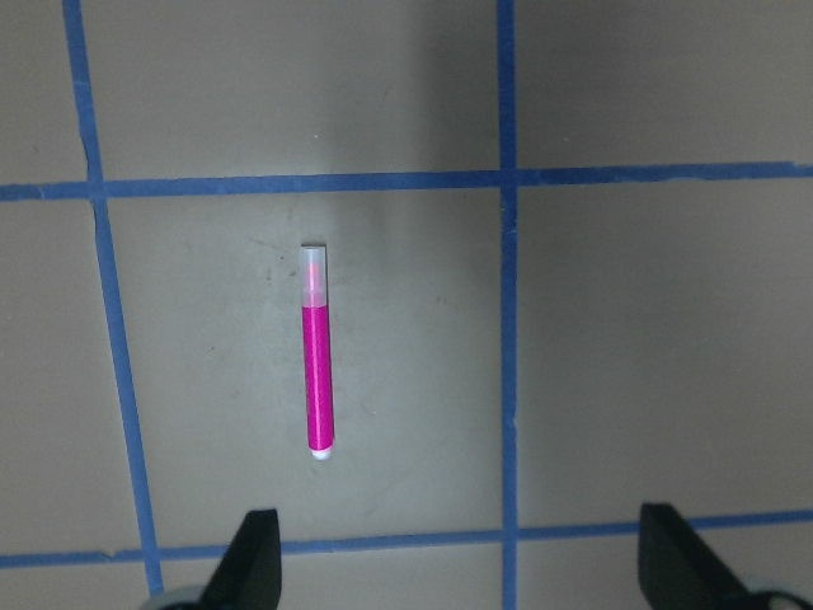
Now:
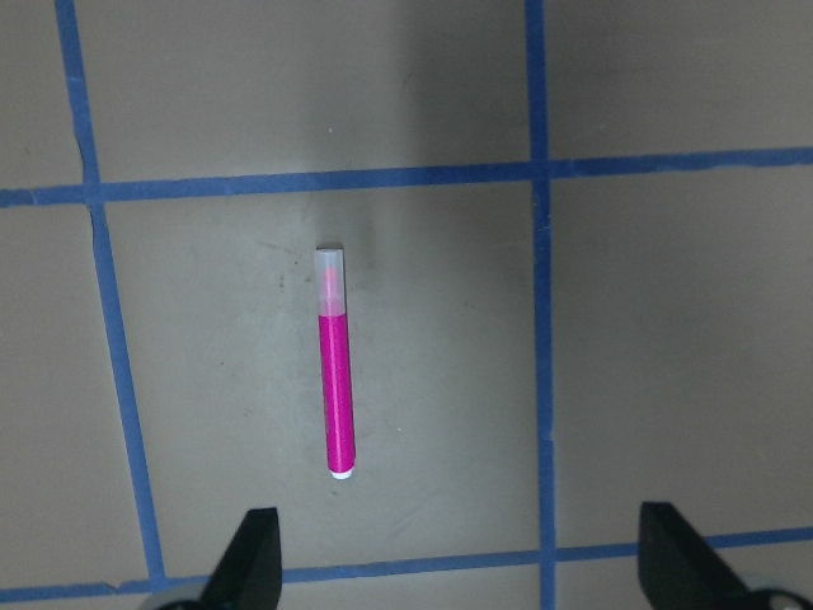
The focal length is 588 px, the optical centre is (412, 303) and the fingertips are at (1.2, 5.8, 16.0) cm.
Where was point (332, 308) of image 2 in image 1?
[314, 300]
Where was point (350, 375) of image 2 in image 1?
[330, 362]
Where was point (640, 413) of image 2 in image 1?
[597, 404]
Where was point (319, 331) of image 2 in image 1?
[302, 321]
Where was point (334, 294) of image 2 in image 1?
[317, 287]
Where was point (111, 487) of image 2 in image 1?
[108, 462]
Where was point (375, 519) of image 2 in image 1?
[351, 496]
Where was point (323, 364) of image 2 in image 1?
[305, 351]
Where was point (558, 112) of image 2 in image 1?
[526, 126]
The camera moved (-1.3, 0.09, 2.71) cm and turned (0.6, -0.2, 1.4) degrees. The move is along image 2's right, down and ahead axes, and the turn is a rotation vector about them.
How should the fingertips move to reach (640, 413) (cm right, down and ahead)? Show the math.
Same point in image 1: (597, 404)
Lens distortion: small
With the camera's turn undone = (597, 404) rotated by (-0.6, 0.2, -1.4) degrees = (602, 406)
Shift in x = 602 - 640 = -38 px
Pixels from centre = 602 - 412 = 190 px
Depth = (focal length * move right - pixels from centre * move ahead) / shift = (588 * (-1.3) - 190 * 2.71) / (-38) = (-764.4 - 514.9) / (-38) = -1279.3 / (-38) = 33.7 cm
Right of the camera = (x - centre x) * depth / focal length = (640 - 412) * 33.7 / 588 = 13.1 cm
Down from the camera = (y - centre y) * depth / focal length = (413 - 303) * 33.7 / 588 = 6.3 cm
From the fingertips = (right, down, depth) - fingertips = (13.1, 6.3, 33.7) - (1.2, 5.8, 16.0) = (11.9, 0.5, 17.7) cm
Is that point where the fingertips would close? no
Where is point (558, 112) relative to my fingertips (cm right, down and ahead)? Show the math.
Same point in image 1: (526, 126)
Lens distortion: small
With the camera's turn undone = (526, 126) rotated by (-0.6, 0.2, -1.4) degrees = (523, 130)
Shift in x = 523 - 558 = -35 px
Pixels from centre = 523 - 412 = 111 px
Depth = (focal length * move right - pixels from centre * move ahead) / shift = (588 * (-1.3) - 111 * 2.71) / (-35) = (-764.4 - 300.81) / (-35) = -1065.21 / (-35) = 30.4 cm
Right of the camera = (x - centre x) * depth / focal length = (558 - 412) * 30.4 / 588 = 7.5 cm
Down from the camera = (y - centre y) * depth / focal length = (112 - 303) * 30.4 / 588 = -9.9 cm
From the fingertips = (right, down, depth) - fingertips = (7.5, -9.9, 30.4) - (1.2, 5.8, 16.0) = (6.3, -15.7, 14.4) cm
Is that point where the fingertips would close? no
